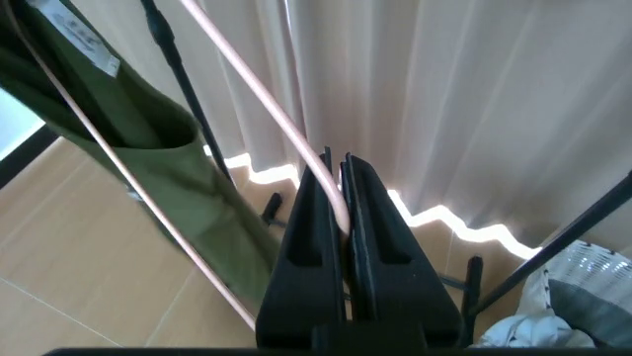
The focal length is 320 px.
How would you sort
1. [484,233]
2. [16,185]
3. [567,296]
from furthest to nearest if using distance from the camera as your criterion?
[16,185]
[484,233]
[567,296]

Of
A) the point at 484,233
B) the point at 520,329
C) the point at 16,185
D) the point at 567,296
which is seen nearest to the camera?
the point at 520,329

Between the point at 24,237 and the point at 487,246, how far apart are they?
160.6 cm

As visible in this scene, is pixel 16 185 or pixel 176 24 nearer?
pixel 176 24

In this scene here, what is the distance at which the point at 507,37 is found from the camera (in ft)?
1.742

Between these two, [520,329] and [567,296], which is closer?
[520,329]

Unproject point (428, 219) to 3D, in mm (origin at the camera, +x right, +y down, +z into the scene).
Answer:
(358, 124, 997)

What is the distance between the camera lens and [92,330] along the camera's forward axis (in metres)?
0.984

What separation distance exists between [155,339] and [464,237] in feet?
3.233

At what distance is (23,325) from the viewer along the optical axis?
100.7 centimetres

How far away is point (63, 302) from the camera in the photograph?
1033mm

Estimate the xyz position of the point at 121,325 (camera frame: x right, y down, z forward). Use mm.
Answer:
(-599, 457, 986)

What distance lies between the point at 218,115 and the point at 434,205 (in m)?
0.725

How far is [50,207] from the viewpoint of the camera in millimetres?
1230

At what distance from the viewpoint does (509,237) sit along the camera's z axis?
898 millimetres

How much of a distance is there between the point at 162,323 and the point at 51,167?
2.887ft

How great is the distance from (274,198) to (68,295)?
29.42 inches

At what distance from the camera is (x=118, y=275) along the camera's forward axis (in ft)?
3.497

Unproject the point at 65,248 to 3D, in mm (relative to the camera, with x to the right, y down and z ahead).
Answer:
(-890, 248, 1131)

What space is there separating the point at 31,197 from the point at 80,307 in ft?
1.856

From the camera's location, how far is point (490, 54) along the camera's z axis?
56.3 centimetres

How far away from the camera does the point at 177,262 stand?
107.8 centimetres

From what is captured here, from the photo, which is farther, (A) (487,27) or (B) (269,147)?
(B) (269,147)
